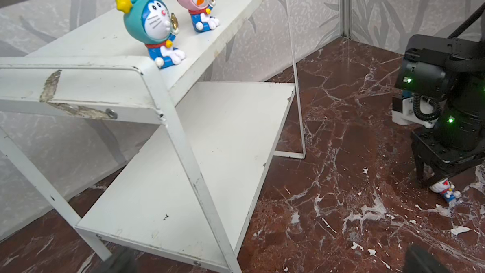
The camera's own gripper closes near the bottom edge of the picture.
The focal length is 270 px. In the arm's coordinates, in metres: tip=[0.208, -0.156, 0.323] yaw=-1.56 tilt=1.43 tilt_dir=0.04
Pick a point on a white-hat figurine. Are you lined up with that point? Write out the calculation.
White-hat figurine: at (445, 190)
Where the gripper would land if it went straight down: below the image
Offset right in the image ≈ 0.238 m
Offset up in the image ≈ 0.236 m
Image right, in the arm's axes = (cos(yaw), sin(yaw)) = (cos(-1.56), sin(-1.56)) = (0.011, -1.000)
Image up, in the arm's axes = (-sin(yaw), cos(yaw)) = (1.000, 0.011)
Move = offset right × image right + offset up × image up = 0.238 × (0.011, -1.000) + 0.236 × (1.000, 0.011) = (0.239, -0.235) m
Goal = tip + move = (0.208, -0.156) + (0.239, -0.235) = (0.447, -0.391) m
Length of the move = √(0.239² + (-0.235)²) = 0.335 m
Lined up (within 0.02 m)? 0.335 ≥ 0.02, so no
